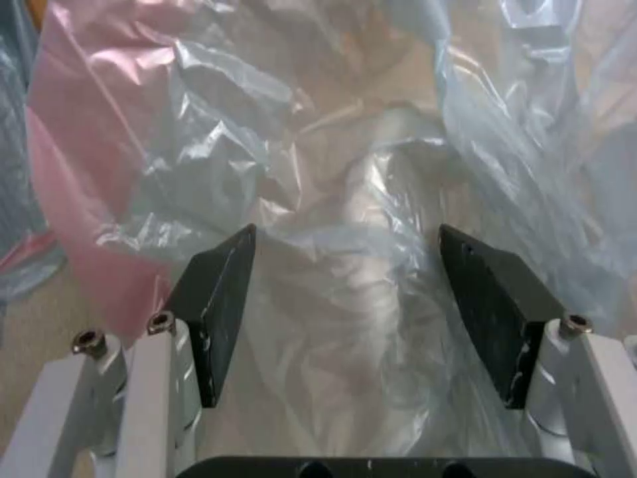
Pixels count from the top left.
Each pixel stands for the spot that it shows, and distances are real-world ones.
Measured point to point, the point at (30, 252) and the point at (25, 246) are 0.7cm apart.
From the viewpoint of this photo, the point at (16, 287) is 30.9cm away.
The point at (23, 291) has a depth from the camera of 31.6cm.
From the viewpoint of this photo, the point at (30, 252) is 30.1cm away.
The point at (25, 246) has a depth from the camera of 29.6cm.
